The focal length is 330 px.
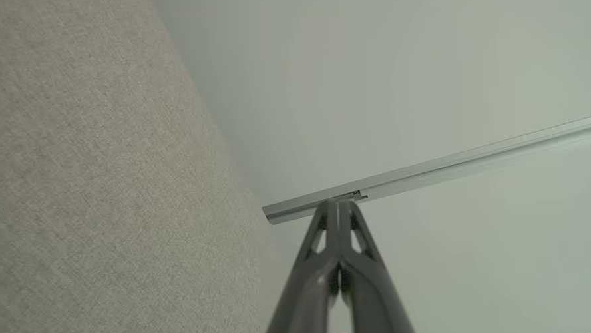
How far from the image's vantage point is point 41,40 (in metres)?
0.19

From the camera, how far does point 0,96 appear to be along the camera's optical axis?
164 millimetres

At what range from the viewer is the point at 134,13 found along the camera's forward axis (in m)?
0.28

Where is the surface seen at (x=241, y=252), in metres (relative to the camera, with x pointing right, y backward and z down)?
(-0.051, -0.333, 0.085)

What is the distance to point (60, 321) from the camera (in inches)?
6.34

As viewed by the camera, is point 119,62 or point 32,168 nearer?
point 32,168

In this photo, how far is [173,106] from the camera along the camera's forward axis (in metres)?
0.29

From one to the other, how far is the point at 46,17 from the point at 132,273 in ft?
0.51

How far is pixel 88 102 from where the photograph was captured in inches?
8.32

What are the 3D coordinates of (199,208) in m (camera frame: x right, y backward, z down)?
(-0.078, -0.285, 0.035)

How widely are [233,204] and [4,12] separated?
8.75 inches

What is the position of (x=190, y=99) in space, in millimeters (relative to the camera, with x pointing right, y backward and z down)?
(-98, -329, -63)

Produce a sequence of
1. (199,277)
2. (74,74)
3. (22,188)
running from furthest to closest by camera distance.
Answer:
(199,277) → (74,74) → (22,188)

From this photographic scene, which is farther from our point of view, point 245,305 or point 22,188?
point 245,305

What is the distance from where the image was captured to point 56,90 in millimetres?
193

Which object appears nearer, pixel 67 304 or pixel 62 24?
pixel 67 304

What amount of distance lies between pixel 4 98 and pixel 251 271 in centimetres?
24.0

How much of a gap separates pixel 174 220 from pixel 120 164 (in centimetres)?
5.5

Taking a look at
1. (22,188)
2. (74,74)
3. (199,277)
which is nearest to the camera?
(22,188)

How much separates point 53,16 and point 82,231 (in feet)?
0.41

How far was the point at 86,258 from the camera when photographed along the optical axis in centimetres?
18.1

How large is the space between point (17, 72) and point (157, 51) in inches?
5.42

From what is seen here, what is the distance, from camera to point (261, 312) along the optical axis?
334 millimetres
